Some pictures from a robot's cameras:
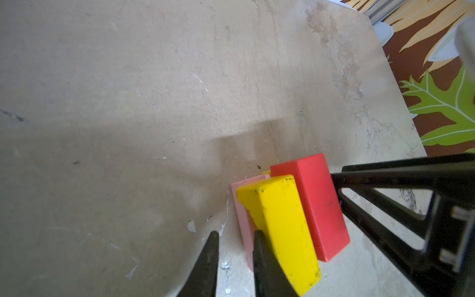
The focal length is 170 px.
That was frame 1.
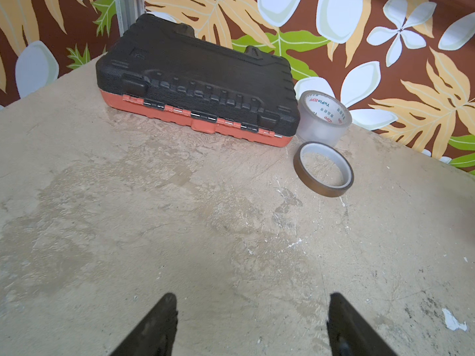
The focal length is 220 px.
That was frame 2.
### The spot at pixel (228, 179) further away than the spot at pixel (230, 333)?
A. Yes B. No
A

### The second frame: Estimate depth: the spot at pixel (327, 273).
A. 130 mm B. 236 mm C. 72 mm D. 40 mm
B

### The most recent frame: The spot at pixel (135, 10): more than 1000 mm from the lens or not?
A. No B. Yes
A

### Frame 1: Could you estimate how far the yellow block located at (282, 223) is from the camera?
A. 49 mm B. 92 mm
B

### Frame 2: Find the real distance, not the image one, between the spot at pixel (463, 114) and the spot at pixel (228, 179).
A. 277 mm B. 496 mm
B

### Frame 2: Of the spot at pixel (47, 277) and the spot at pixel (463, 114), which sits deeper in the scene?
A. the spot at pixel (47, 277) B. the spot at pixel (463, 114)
B

